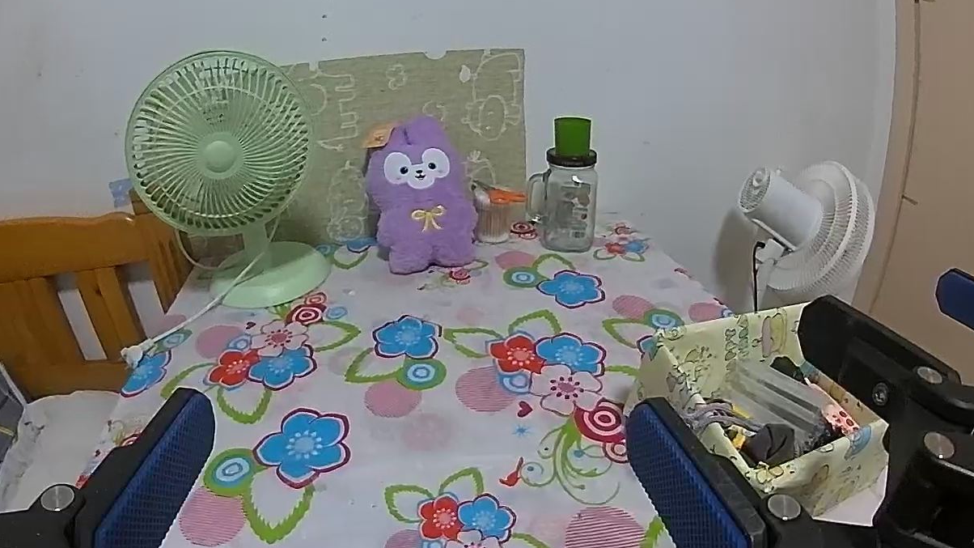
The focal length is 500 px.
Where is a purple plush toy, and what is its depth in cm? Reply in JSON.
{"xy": [413, 176], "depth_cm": 67.6}
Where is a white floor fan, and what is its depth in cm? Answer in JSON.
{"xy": [814, 220], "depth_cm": 68.8}
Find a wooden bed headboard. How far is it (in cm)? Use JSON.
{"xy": [5, 271], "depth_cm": 68.7}
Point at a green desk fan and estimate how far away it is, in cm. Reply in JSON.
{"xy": [220, 129], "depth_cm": 49.0}
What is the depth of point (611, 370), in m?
0.457
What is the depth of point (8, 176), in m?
0.659
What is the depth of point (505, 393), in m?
0.446
